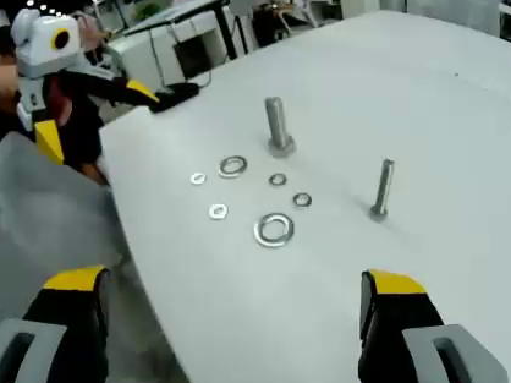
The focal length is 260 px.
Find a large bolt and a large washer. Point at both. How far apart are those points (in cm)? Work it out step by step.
Large bolt: at (280, 126), depth ≈ 27.5 cm
Large washer: at (275, 229), depth ≈ 22.1 cm
Gap across the image ≈ 9.9 cm
Depth gap = 27.5 - 22.1 = 5.4 cm
Distance = √(gap across the image² + depth gap²) = √(9.9² + 5.4²) = 11.3 cm
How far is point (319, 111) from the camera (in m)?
0.34
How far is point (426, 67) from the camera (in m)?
0.36
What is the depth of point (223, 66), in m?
0.62
